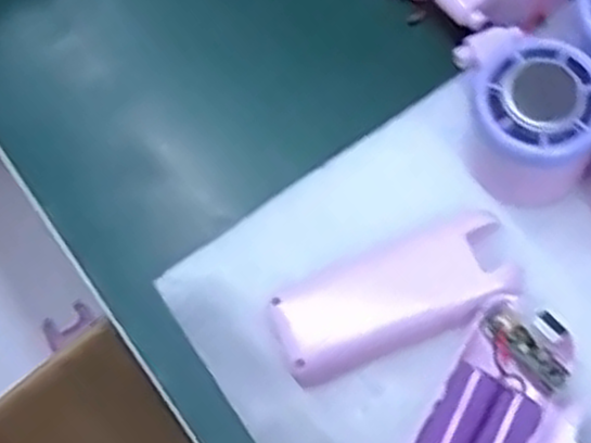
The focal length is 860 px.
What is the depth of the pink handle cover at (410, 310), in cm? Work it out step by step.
Edges: (287, 365), (515, 267)
Physical size ≈ 10.5 cm
Size in the image = √((515 - 287)² + (365 - 267)²) = 248 px
Distance = focal length × physical size / size in the image = 860 × 10.5 / 248 = 36.4 cm
